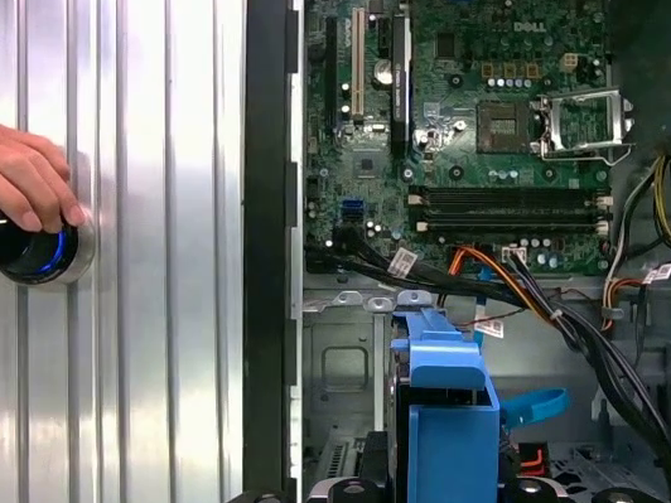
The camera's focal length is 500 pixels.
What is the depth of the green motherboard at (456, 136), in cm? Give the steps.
True size ≈ 20.7 cm
Edges: (451, 255), (463, 1)
Size in the image = √((463 - 451)² + (255 - 1)²) = 254 px
Distance from the camera = focal length × true size / size in the image = 500 × 20.7 / 254 = 40.7 cm
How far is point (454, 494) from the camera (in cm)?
11.3
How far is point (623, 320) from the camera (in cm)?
37.1
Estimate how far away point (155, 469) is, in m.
0.400
